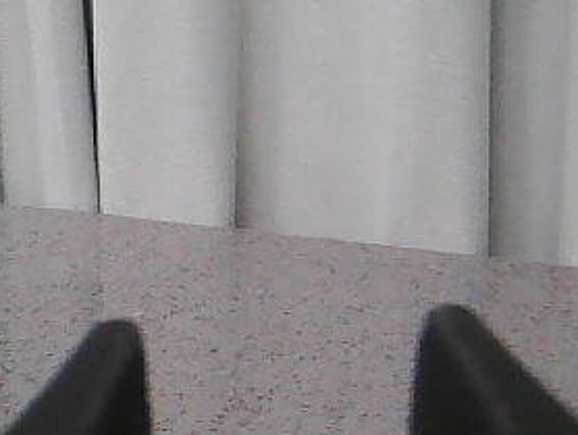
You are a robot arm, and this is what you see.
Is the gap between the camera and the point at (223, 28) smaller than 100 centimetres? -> yes
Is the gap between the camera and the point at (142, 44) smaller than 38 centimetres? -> no
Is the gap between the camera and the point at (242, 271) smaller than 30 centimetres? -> no
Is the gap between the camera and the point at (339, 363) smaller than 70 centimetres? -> yes
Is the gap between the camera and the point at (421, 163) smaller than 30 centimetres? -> no
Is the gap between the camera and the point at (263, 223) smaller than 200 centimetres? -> yes
